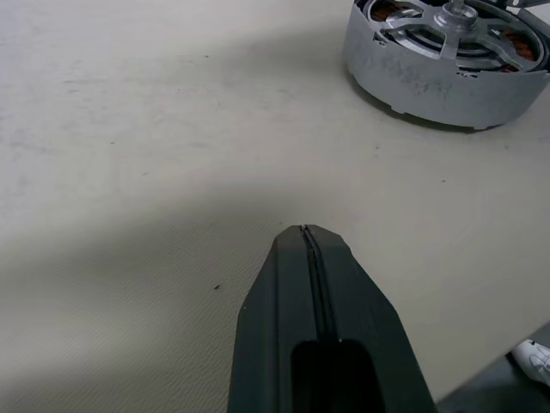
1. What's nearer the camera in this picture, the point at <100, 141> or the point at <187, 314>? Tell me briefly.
The point at <187, 314> is closest.
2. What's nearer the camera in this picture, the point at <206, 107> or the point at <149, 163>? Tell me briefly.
The point at <149, 163> is closest.
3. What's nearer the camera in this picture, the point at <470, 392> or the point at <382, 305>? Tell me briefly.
The point at <382, 305> is closest.
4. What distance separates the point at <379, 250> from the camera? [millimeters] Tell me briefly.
108 mm.
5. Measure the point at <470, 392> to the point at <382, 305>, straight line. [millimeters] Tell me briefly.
Straight line: 47 mm.
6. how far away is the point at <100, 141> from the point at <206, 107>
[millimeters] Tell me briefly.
Somewhere around 45 mm.
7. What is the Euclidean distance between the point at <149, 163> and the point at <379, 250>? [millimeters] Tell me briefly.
About 86 mm apart.
